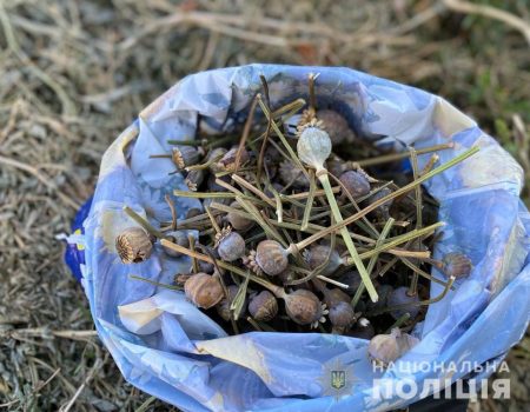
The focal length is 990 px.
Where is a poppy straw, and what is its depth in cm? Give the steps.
Position in the image: (388, 198)
Opposite edges: (298, 247), (477, 148)
Size in pixels = sqrt((477 - 298)^2 + (247 - 148)^2) = 205 px
Real size: about 15.2 cm
Distance = focal length * real size / size in pixels = 990 * 15.2 / 205 = 73.4 cm
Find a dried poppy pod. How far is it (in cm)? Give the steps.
Position in the image: (390, 346)
Opposite edges: (369, 354), (416, 338)
Size in pixels = sqrt((416 - 369)^2 + (354 - 338)^2) = 50 px
Real size: about 3.6 cm
Distance = focal length * real size / size in pixels = 990 * 3.6 / 50 = 71.3 cm
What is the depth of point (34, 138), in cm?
96.2
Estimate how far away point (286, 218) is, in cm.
76.6
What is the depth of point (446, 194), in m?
0.806
